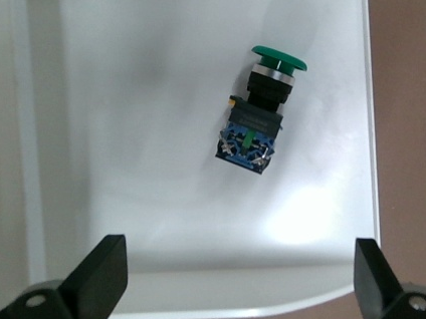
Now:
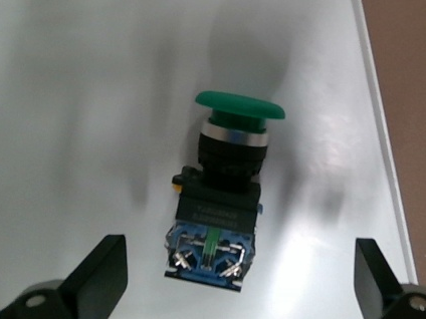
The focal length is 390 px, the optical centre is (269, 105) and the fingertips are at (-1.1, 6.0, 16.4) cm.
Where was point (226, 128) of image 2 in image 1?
[269, 68]
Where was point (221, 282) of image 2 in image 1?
[250, 166]
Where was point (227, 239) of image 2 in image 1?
[258, 139]
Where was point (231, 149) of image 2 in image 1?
[270, 82]
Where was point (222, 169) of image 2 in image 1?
[263, 93]
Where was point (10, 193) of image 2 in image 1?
[118, 94]
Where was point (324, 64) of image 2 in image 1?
[337, 44]
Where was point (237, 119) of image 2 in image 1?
[277, 64]
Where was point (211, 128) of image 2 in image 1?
[259, 67]
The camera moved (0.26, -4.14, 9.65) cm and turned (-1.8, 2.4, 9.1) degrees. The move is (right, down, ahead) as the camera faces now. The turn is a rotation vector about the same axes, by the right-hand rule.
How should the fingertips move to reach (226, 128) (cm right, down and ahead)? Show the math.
Same point in image 1: (269, 68)
Lens distortion: small
Without the rotation = (269, 68) rotated by (1.8, -2.4, -9.1) degrees = (246, 57)
Parallax in y = 57 - 128 = -71 px
Pixels from centre = 57 - 105 = -48 px
Depth = (focal length * move down - pixels from centre * move ahead) / parallax = (390 * (-4.14) - (-48) * 9.65) / (-71) = (-1614.6 - (-463.2)) / (-71) = -1151.4 / (-71) = 16.2 cm
Right of the camera = (x - centre x) * depth / focal length = (226 - 269) * 16.2 / 390 = -1.8 cm
Down from the camera = (y - centre y) * depth / focal length = (128 - 105) * 16.2 / 390 = 1.0 cm
From the fingertips = (right, down, depth) - fingertips = (-1.8, 1.0, 16.2) - (-1.1, 6.0, 16.4) = (-0.7, -5.0, -0.2) cm
Would closing now pinch that exact spot? no
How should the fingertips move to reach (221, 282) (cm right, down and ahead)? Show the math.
Same point in image 1: (250, 166)
Lens distortion: small
Without the rotation = (250, 166) rotated by (1.8, -2.4, -9.1) degrees = (243, 157)
Parallax in y = 157 - 282 = -125 px
Pixels from centre = 157 - 105 = 52 px
Depth = (focal length * move down - pixels from centre * move ahead) / parallax = (390 * (-4.14) - 52 * 9.65) / (-125) = (-1614.6 - 501.8) / (-125) = -2116.4 / (-125) = 16.9 cm
Right of the camera = (x - centre x) * depth / focal length = (221 - 269) * 16.9 / 390 = -2.1 cm
Down from the camera = (y - centre y) * depth / focal length = (282 - 105) * 16.9 / 390 = 7.7 cm
From the fingertips = (right, down, depth) - fingertips = (-2.1, 7.7, 16.9) - (-1.1, 6.0, 16.4) = (-1.0, 1.7, 0.5) cm
Would closing now pinch that exact spot? maybe
